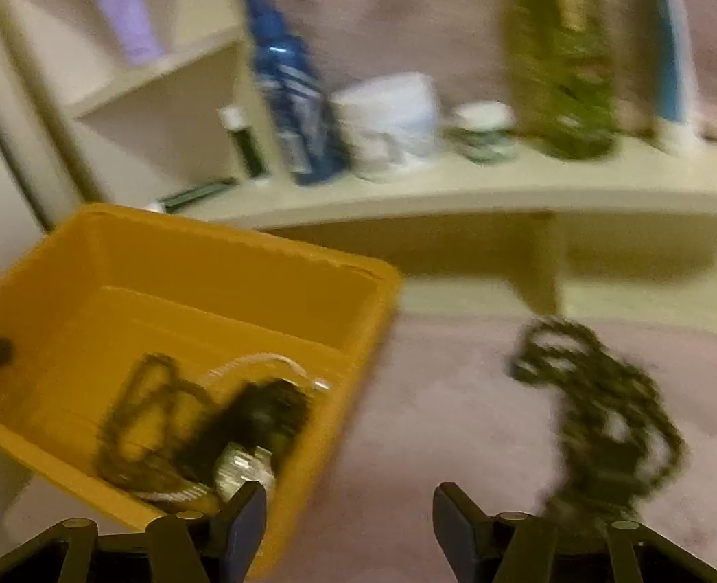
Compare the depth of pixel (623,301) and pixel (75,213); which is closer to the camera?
pixel (623,301)
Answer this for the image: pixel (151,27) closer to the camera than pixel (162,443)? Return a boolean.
False
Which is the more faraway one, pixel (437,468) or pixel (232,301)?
pixel (232,301)
